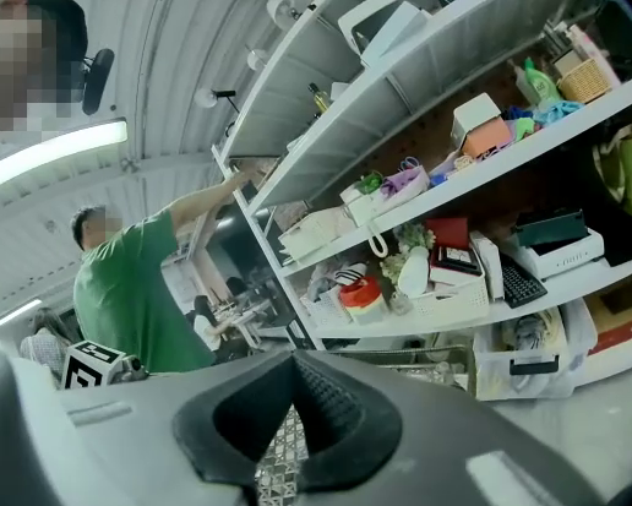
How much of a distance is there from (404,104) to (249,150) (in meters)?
0.955

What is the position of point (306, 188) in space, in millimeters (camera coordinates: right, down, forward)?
(-56, -437, 1205)

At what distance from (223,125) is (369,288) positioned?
2377 mm

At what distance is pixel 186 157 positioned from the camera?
5.901ft

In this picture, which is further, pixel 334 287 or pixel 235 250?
pixel 235 250

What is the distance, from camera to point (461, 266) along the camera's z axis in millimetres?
494

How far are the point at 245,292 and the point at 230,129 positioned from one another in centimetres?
149.5

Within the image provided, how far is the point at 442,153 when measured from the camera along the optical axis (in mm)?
883

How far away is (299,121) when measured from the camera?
3.661ft

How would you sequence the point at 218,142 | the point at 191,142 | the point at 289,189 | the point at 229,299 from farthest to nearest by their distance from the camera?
the point at 229,299
the point at 218,142
the point at 191,142
the point at 289,189

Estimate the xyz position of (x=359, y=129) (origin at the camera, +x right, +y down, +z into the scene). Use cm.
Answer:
(21.6, -58.3, 78.4)

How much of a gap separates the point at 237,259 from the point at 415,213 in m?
1.560

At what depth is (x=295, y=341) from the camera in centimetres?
182.0

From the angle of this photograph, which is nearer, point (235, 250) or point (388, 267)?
point (388, 267)

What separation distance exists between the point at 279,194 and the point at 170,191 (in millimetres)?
2420

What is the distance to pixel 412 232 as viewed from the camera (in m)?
0.762

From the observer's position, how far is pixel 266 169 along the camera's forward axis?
106.9 cm

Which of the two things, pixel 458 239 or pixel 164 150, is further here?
pixel 164 150

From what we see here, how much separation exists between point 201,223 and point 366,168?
3182 mm

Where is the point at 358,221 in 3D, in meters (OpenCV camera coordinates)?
(0.172, -0.129, 0.744)

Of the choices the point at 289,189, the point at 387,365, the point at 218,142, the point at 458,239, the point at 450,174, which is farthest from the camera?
the point at 218,142

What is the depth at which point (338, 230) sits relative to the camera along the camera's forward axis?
31.15 inches

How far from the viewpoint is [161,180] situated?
6.262 ft
